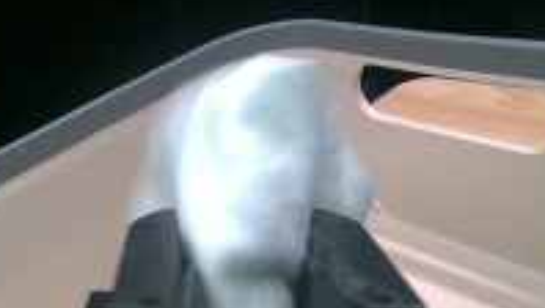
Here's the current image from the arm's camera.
Prompt: Tell me which of the spot at pixel (147, 39) and the spot at pixel (249, 149) sits nearer to the lens. Answer in a sentence.
Response: Checking the spot at pixel (147, 39) against the spot at pixel (249, 149), the one with less depth is the spot at pixel (249, 149).

Prompt: The spot at pixel (39, 202) is how far from the camera? Round it. Answer in a sentence.
Response: In camera coordinates, the spot at pixel (39, 202) has a depth of 0.22 m.

Prompt: What's the depth to the spot at pixel (183, 276)? Round it. Answer in a sentence.
Response: The spot at pixel (183, 276) is at a depth of 0.08 m.

Prompt: quick q: the spot at pixel (516, 111) farther from cam than the spot at pixel (130, 45)?
Response: No.

Prompt: distance the spot at pixel (147, 39) and the spot at pixel (64, 6)
Round it. Answer in a sentence.
Response: The real-world distance between the spot at pixel (147, 39) and the spot at pixel (64, 6) is approximately 0.17 m.

Prompt: Depth to the spot at pixel (64, 6), please. Round it. Answer in a sentence.
Response: In camera coordinates, the spot at pixel (64, 6) has a depth of 0.89 m.

Prompt: If you measured straight from the spot at pixel (130, 45) to the spot at pixel (39, 202) with a ruler, what would you get? Round it. Answer in a sentence.
Response: Going straight from the spot at pixel (130, 45) to the spot at pixel (39, 202) covers 0.82 m.

